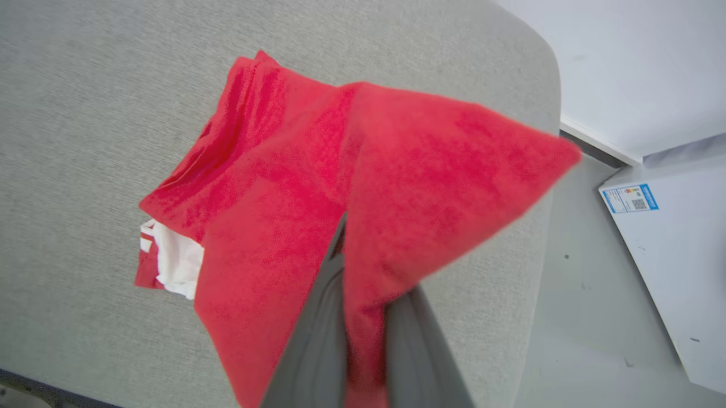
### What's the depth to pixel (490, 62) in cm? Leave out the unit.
31.6

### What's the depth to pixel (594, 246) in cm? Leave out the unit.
77.7

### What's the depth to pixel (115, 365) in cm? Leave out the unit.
20.0

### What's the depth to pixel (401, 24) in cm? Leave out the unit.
29.1

